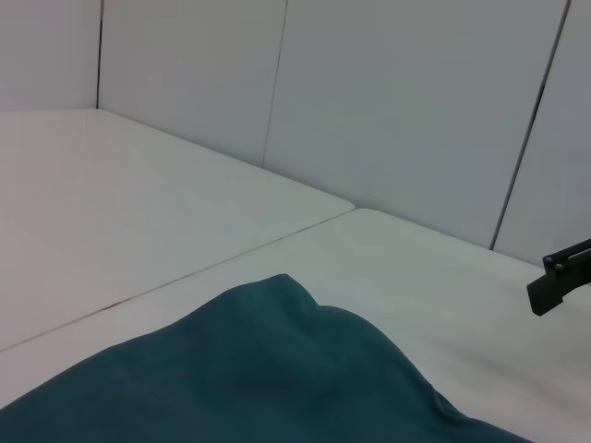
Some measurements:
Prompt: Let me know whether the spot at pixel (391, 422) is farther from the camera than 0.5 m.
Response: Nope

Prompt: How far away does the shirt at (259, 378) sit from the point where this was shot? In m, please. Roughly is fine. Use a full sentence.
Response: In this image, the depth of the shirt at (259, 378) is roughly 0.39 m.

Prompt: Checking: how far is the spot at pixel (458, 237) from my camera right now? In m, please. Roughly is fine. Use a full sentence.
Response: The spot at pixel (458, 237) appears at a camera distance of 0.78 m.

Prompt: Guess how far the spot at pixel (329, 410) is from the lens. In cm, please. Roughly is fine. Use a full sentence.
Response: From the viewpoint of this photo, the spot at pixel (329, 410) is 38 cm away.

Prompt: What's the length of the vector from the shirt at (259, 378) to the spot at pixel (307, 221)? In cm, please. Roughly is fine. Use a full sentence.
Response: The distance of the shirt at (259, 378) from the spot at pixel (307, 221) is about 36 cm.

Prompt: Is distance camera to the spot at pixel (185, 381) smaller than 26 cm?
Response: Nope

